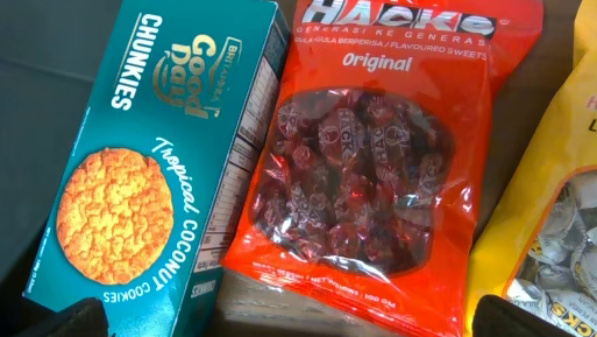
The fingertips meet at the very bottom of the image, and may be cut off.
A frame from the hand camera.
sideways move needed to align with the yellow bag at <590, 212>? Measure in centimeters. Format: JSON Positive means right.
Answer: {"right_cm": 11.2}
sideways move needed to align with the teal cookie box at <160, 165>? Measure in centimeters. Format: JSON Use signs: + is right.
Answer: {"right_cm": -5.6}
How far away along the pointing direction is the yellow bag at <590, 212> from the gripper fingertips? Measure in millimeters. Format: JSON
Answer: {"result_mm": 50}
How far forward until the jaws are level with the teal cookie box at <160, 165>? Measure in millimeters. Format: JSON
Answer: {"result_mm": 83}
